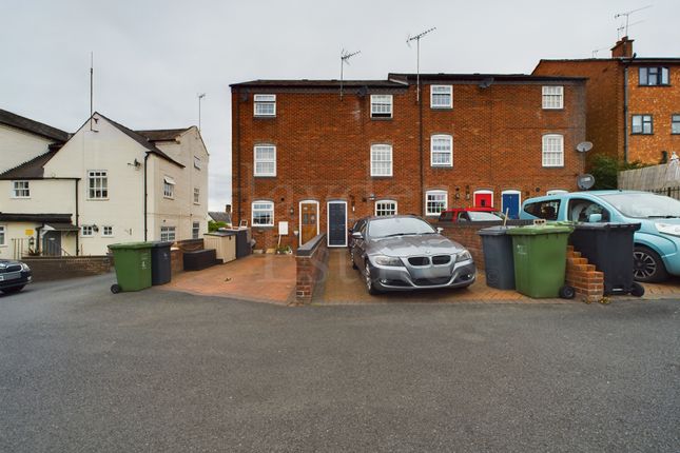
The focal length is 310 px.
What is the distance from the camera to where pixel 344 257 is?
11.9 m

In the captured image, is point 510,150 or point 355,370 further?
point 510,150

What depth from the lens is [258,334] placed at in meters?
4.08

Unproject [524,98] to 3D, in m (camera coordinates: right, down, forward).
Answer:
(9.85, -6.84, 16.59)

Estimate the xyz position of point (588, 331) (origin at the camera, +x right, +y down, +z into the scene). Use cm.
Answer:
(307, 130, 384)

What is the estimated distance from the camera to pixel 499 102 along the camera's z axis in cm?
1655

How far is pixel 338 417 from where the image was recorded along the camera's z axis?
2.24 meters

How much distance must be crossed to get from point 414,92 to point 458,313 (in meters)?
14.7

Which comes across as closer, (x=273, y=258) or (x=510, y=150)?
(x=273, y=258)

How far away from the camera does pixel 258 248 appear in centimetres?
1587

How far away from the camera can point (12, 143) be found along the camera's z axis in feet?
70.4

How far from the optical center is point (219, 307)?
18.1 ft

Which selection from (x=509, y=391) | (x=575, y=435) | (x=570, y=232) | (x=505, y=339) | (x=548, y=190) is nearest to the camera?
(x=575, y=435)

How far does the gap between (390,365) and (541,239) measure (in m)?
3.74

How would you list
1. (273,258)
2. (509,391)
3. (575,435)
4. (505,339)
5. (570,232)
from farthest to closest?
(273,258), (570,232), (505,339), (509,391), (575,435)

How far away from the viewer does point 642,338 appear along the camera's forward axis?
11.7ft

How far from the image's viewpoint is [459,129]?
16.5 meters

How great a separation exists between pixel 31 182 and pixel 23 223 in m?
2.75

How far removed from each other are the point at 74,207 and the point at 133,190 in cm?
396

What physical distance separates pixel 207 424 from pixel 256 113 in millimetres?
16358

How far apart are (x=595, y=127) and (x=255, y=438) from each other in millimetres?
27329

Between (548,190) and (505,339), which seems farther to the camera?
(548,190)

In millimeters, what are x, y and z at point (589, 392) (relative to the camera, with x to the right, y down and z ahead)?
(2009, 1335, 2498)
